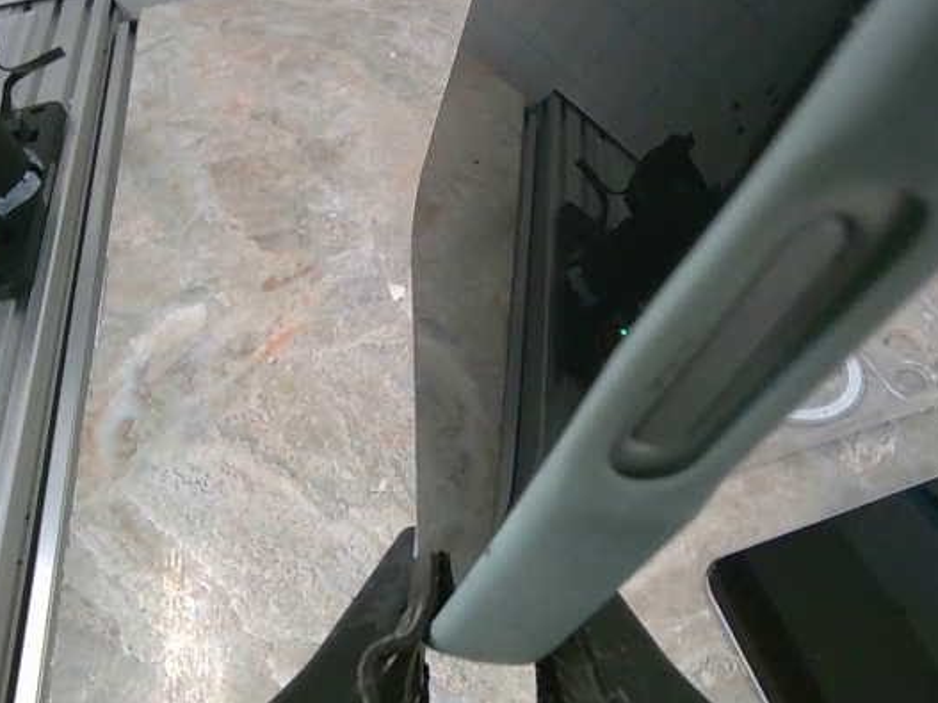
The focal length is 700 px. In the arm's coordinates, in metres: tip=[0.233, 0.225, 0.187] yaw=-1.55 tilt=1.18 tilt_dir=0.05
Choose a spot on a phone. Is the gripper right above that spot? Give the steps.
Phone: at (885, 141)
Where the gripper would land: below the picture
Gap right in the picture ≈ 0.027 m
Gap up in the picture ≈ -0.006 m, ignoring height (the point only appears above the landing spot because of the viewpoint)
Picture right, in the arm's axes = (cos(yaw), sin(yaw)) = (cos(-1.55), sin(-1.55)) = (0.021, -1.000)
Picture up, in the arm's axes = (-sin(yaw), cos(yaw)) = (1.000, 0.021)
Move = gap right × picture right + gap up × picture up = 0.027 × (0.021, -1.000) + (-0.006) × (1.000, 0.021) = (-0.005, -0.027) m
Goal = tip + move = (0.233, 0.225) + (-0.005, -0.027) = (0.228, 0.198) m
Length of the move = √((-0.005)² + (-0.027)²) = 0.027 m
Lined up (within 0.02 m)? 0.027 ≥ 0.02, so no
